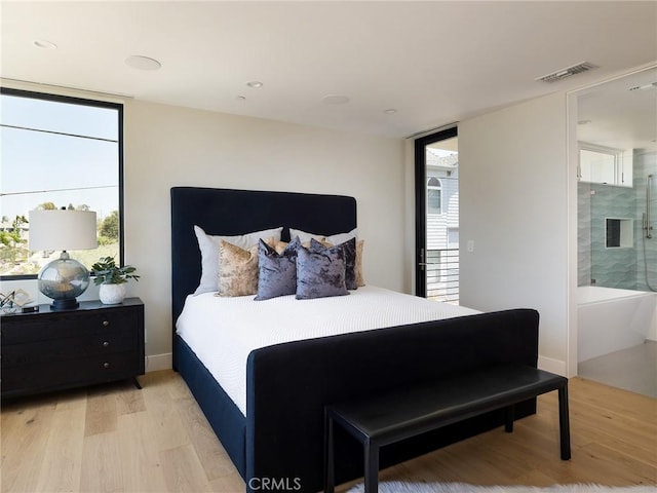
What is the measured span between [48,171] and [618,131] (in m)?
4.88

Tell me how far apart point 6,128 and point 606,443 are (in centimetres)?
458

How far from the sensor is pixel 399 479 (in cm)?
189

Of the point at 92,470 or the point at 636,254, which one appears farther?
the point at 636,254

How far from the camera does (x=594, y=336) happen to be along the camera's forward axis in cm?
345

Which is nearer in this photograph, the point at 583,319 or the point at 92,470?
the point at 92,470

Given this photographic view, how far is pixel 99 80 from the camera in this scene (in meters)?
2.94

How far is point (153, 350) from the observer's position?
3.47 m

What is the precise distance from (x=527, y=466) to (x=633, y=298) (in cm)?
251

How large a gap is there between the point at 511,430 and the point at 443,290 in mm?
2283

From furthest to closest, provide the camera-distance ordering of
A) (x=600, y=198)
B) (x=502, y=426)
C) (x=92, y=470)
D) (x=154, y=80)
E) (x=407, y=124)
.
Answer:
(x=407, y=124), (x=600, y=198), (x=154, y=80), (x=502, y=426), (x=92, y=470)

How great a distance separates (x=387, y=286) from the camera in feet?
15.4

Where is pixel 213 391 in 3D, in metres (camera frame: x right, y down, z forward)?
(-0.66, 0.83, 2.24)

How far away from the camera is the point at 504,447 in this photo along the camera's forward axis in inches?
85.4

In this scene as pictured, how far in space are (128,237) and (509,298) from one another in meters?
3.43

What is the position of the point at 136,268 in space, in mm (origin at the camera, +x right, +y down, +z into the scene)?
(-1658, 190, 3377)

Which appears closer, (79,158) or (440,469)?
(440,469)

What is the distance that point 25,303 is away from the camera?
2.92 metres

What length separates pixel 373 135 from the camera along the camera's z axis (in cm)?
456

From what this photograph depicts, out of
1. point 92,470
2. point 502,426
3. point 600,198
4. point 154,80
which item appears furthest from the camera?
point 600,198

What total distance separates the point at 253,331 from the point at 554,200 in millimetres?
2671

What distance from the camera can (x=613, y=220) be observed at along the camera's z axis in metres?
3.53

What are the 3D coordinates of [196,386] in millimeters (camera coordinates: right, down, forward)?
(-888, 943, 2639)
